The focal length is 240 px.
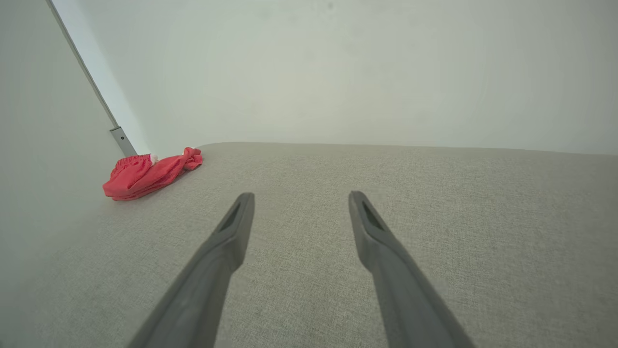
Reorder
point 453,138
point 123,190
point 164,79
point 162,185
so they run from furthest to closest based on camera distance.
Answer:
point 164,79, point 453,138, point 162,185, point 123,190

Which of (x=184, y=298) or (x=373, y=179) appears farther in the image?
(x=373, y=179)

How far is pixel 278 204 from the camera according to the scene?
0.30 metres

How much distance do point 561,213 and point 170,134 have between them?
111.7 cm

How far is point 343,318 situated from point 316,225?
10.0 centimetres

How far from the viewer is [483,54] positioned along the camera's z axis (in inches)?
16.19

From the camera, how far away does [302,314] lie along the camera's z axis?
0.602 feet

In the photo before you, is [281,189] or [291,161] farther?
[291,161]

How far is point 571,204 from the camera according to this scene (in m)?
0.22

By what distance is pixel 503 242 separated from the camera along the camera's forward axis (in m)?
0.20

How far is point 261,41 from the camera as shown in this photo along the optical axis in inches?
22.79

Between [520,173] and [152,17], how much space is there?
0.97 m

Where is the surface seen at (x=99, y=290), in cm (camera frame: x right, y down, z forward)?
(-23.7, 11.1, 25.7)

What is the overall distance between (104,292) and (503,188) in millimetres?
453

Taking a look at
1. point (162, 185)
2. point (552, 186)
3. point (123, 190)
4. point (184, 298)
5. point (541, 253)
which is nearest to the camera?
point (184, 298)

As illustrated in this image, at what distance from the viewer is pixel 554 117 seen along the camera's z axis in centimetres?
41.0

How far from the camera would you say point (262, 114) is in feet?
2.27

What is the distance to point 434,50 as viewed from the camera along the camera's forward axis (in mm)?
440

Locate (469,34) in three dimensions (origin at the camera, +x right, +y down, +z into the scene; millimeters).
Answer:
(282, -278, 405)

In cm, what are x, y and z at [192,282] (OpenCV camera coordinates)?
(-3.4, 2.6, 6.9)

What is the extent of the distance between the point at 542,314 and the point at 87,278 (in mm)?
446

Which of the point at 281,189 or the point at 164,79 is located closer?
the point at 281,189

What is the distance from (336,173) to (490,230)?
0.19 metres
